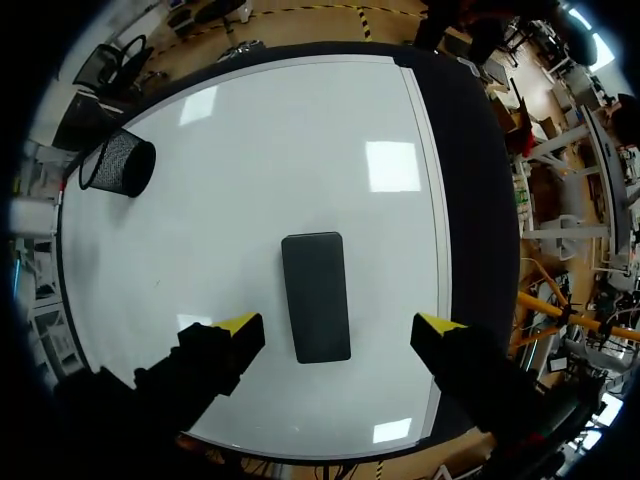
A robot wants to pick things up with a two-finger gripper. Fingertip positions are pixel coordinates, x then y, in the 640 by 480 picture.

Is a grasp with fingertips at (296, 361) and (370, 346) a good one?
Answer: No

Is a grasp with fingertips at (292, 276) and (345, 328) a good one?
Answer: No

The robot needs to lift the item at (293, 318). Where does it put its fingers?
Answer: [[281, 297], [356, 292]]

